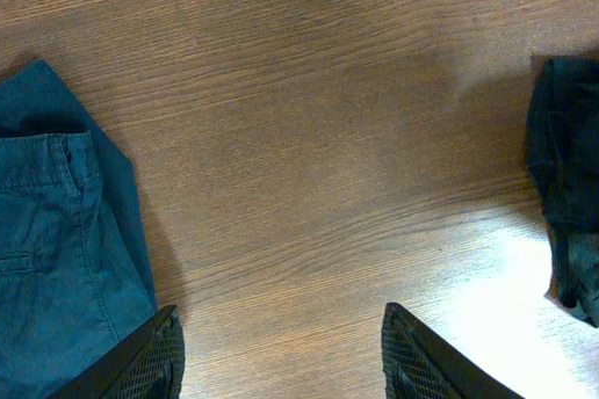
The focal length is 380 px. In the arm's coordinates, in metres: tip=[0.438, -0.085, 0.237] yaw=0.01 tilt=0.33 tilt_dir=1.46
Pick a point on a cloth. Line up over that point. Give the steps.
Cloth: pixel (592, 108)
Going straight down, the gripper lands at: (272, 194)
Offset right in the image ≈ 0.271 m
Offset up in the image ≈ 0.078 m
Image right, in the arm's axes = (cos(yaw), sin(yaw)) = (cos(0.01), sin(0.01)) = (1.000, 0.010)
Image up, in the arm's axes = (-sin(yaw), cos(yaw)) = (-0.010, 1.000)
Move = offset right × image right + offset up × image up = 0.271 × (1.000, 0.010) + 0.078 × (-0.010, 1.000) = (0.270, 0.081) m
Goal = tip + move = (0.438, -0.085) + (0.270, 0.081) = (0.708, -0.004) m
Length of the move = √(0.270² + 0.081²) = 0.282 m
Already lined up (within 0.02 m)? 0.282 ≥ 0.02, so no
